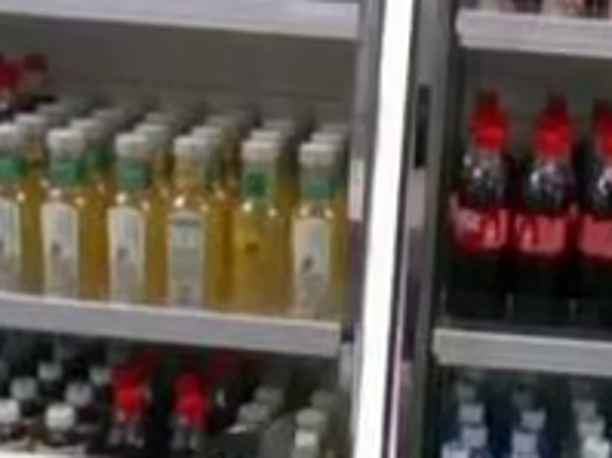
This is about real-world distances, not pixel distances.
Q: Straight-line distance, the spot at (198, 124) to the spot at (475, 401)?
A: roughly 512 millimeters
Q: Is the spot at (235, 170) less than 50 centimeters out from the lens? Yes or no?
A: no
